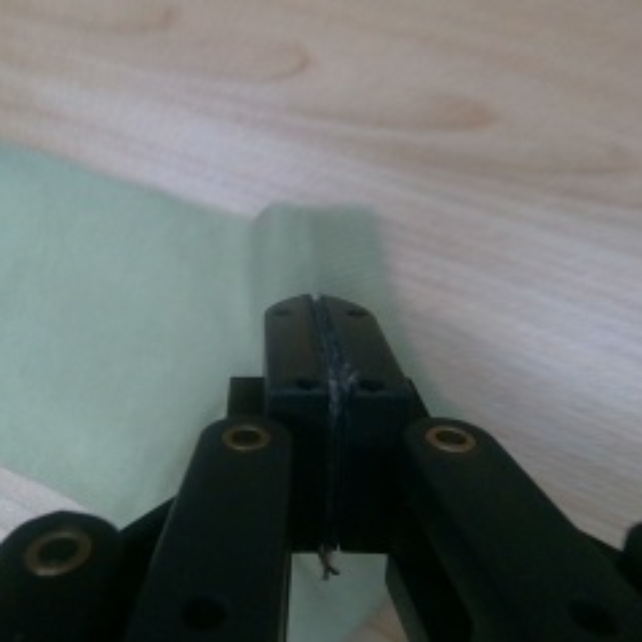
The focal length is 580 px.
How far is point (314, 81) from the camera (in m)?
0.158
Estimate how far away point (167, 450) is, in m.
0.118
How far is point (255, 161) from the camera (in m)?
0.153
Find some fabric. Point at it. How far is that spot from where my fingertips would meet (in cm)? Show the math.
Where the fingertips would meet: at (301, 354), depth ≈ 11.2 cm
Fabric: at (17, 298), depth ≈ 13.8 cm
Ahead = object depth - fingertip depth = 13.8 - 11.2 = 2.6 cm
Right of the fingertips ≈ -6.6 cm
Down from the fingertips ≈ -1.2 cm
Total distance = sqrt(ahead^2 + right^2 + down^2) = sqrt(2.6^2 + (-6.6)^2 + (-1.2)^2) = 7.2 cm
